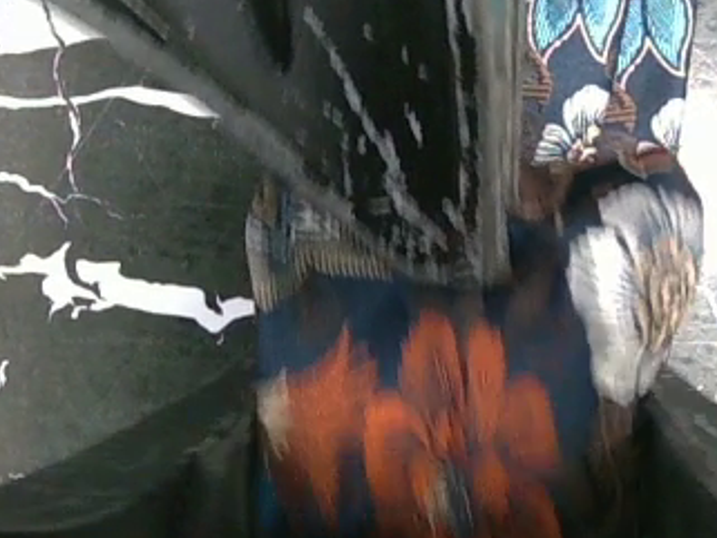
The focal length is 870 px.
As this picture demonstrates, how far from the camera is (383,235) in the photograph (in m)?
0.098

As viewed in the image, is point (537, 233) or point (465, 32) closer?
point (465, 32)

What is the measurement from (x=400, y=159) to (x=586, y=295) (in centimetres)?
2.7

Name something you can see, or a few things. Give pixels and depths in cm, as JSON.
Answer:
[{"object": "roll", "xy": [441, 452], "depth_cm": 10.0}]

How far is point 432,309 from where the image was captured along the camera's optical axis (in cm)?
10.1

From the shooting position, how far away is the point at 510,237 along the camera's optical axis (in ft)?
0.324

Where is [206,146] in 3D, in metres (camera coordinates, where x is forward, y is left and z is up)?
(0.160, 0.027, 0.022)

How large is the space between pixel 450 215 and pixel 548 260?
0.046 ft

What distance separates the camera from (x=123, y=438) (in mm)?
97

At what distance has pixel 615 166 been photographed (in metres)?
0.105

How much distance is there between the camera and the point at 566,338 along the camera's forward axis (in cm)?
9.7

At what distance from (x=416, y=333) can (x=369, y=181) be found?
0.019 meters

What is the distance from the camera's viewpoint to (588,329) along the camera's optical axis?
0.319ft

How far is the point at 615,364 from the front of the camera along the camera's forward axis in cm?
9.9

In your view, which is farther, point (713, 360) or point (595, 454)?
point (713, 360)

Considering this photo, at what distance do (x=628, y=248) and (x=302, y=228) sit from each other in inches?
1.52

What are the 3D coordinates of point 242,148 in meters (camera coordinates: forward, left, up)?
(0.159, 0.020, 0.022)
